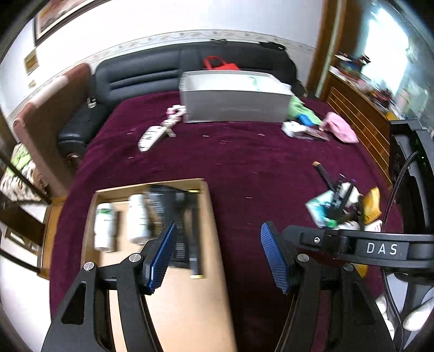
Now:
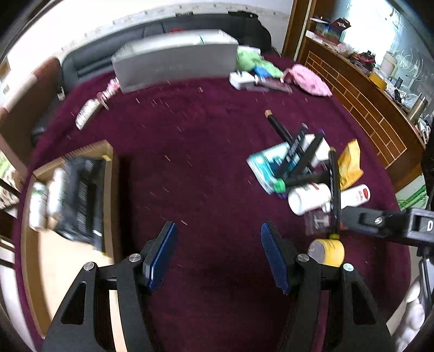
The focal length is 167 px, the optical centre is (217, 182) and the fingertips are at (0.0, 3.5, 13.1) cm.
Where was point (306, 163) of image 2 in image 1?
[343, 205]
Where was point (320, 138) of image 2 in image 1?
[352, 186]
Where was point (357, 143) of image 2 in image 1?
[378, 190]
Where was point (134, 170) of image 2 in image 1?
[218, 203]
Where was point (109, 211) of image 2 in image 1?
[211, 240]
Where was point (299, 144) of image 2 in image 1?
[339, 192]
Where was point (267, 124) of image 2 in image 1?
[316, 173]
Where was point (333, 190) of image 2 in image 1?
[361, 225]
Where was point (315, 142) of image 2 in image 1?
[349, 189]
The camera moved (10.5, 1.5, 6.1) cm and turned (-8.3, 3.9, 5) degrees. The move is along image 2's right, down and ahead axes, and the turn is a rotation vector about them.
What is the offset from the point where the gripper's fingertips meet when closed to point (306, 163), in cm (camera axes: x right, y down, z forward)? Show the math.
In image 1: (343, 205)
Lens distortion: too large to triangulate
Estimated depth ≈ 20.6 cm
Right of the camera ≈ 12.3 cm
Down from the camera ≈ -2.7 cm
From the fingertips = (right, down, depth) - fingertips = (12.3, -2.7, 20.6) - (0.0, 3.5, 13.1) = (12.3, -6.2, 7.5) cm
Would closing now pinch that exact spot? no
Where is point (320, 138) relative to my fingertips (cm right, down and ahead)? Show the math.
In image 1: (352, 186)
Lens distortion: too large to triangulate
Estimated depth ≈ 22.2 cm
Right of the camera ≈ 16.4 cm
Down from the camera ≈ -7.1 cm
From the fingertips = (right, down, depth) - fingertips = (16.4, -7.1, 22.2) - (0.0, 3.5, 13.1) = (16.4, -10.6, 9.1) cm
Would closing now pinch that exact spot? no
